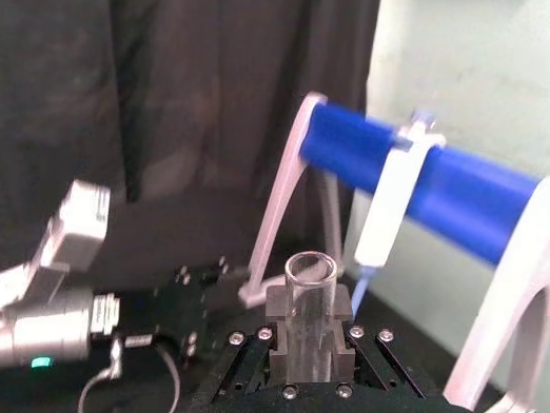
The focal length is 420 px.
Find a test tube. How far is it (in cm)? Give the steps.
Pixel: (305, 311)
Edges: (286, 317), (332, 317)
Span in the image = 332 - 286 = 46 px
Actual span ≈ 1.6 cm
Distance from the camera = focal length * actual span / span in the image = 420 * 1.6 / 46 = 14.6 cm
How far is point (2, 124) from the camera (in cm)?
61.9
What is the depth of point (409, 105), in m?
0.84
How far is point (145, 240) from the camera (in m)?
0.68
